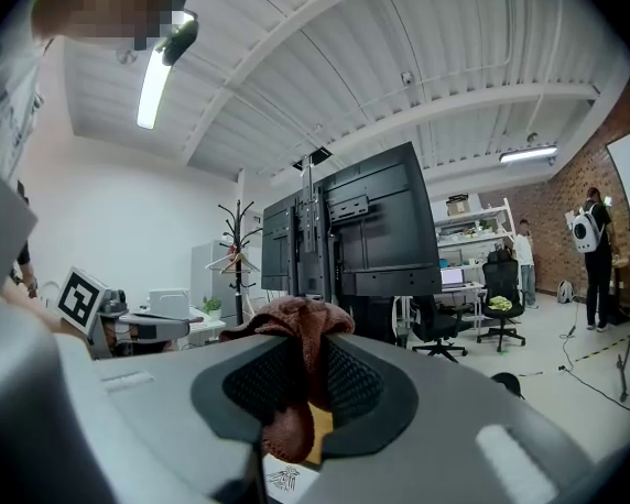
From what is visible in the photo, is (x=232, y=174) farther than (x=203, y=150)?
Yes

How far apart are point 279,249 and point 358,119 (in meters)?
1.835

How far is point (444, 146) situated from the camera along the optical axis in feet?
6.205

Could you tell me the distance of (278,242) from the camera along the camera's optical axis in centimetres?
116.4

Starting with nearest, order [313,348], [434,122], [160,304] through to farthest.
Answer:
1. [313,348]
2. [160,304]
3. [434,122]

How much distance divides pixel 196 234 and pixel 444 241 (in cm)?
390.8

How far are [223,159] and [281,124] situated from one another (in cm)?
113.4

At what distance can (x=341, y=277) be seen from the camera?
781 millimetres

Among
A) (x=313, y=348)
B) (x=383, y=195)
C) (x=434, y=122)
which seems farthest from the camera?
(x=434, y=122)

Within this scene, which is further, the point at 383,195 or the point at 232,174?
the point at 232,174

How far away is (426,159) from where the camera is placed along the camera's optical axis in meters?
2.250

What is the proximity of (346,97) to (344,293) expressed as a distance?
1931 millimetres

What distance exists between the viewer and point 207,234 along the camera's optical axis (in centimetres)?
211.2

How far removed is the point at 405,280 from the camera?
588 mm

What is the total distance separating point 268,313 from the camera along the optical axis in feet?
0.331

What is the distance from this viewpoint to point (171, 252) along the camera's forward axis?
1716 millimetres

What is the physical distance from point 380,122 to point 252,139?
5.394 feet

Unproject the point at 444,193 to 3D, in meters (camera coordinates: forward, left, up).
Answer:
(2.516, -2.383, 1.074)

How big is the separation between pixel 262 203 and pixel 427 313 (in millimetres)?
2840

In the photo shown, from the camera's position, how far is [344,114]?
1593 millimetres

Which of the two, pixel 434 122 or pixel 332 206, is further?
pixel 434 122

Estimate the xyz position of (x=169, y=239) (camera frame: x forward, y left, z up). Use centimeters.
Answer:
(171.1, 188.0, 16.1)

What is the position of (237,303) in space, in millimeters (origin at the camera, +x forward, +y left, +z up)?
(1160, 589, -392)
